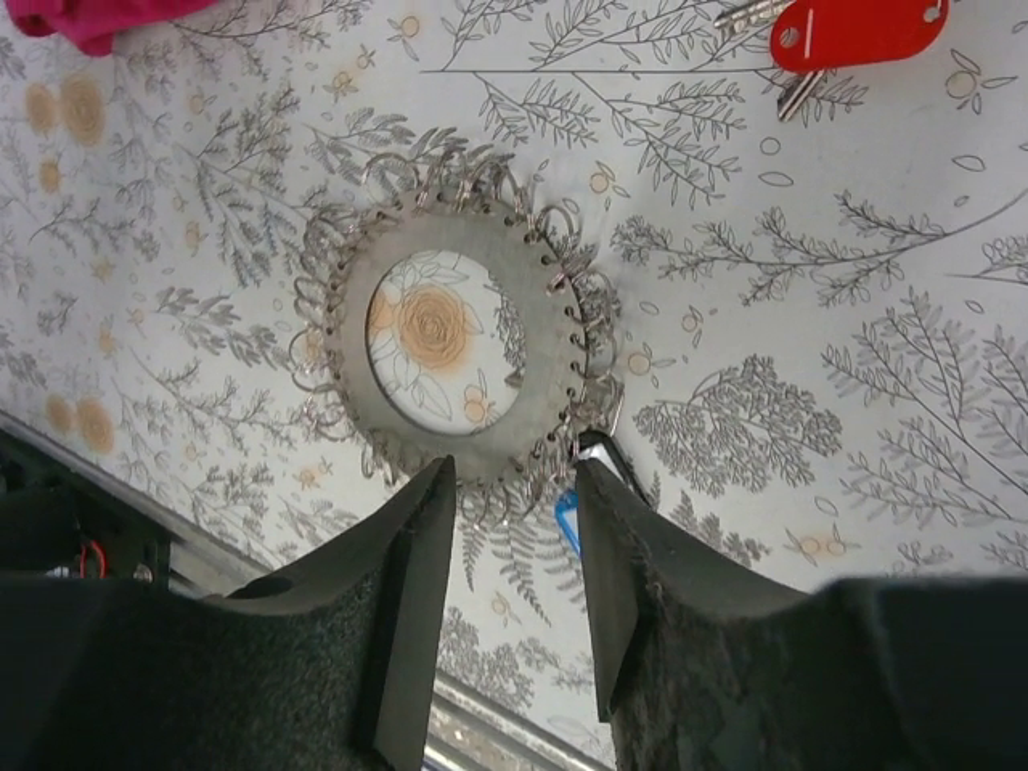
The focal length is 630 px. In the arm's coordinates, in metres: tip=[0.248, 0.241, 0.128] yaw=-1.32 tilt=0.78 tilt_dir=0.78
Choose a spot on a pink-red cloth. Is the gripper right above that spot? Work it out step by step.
Pink-red cloth: pixel (84, 32)
Going straight down, the gripper lands at: (649, 381)
Gap right in the image ≈ -0.283 m
Gap up in the image ≈ 0.157 m
Image right, in the arm's axes = (cos(yaw), sin(yaw)) = (cos(-1.32), sin(-1.32)) = (0.248, -0.969)
Image up, in the arm's axes = (-sin(yaw), cos(yaw)) = (0.969, 0.248)
Move = gap right × image right + gap up × image up = -0.283 × (0.248, -0.969) + 0.157 × (0.969, 0.248) = (0.082, 0.313) m
Target = tip + move = (0.248, 0.241) + (0.082, 0.313) = (0.330, 0.554) m
Distance to move = √(0.082² + 0.313²) = 0.324 m
Lined up (within 0.02 m)? 0.324 ≥ 0.02, so no
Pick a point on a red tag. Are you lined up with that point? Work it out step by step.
Red tag: pixel (819, 32)
Going straight down, the gripper lands at: (649, 381)
Gap right in the image ≈ 0.052 m
Gap up in the image ≈ 0.118 m
Image right, in the arm's axes = (cos(yaw), sin(yaw)) = (cos(-1.32), sin(-1.32)) = (0.248, -0.969)
Image up, in the arm's axes = (-sin(yaw), cos(yaw)) = (0.969, 0.248)
Move = gap right × image right + gap up × image up = 0.052 × (0.248, -0.969) + 0.118 × (0.969, 0.248) = (0.127, -0.021) m
Target = tip + move = (0.248, 0.241) + (0.127, -0.021) = (0.375, 0.220) m
Distance to move = √(0.127² + (-0.021)²) = 0.129 m
Lined up (within 0.02 m)? 0.129 ≥ 0.02, so no
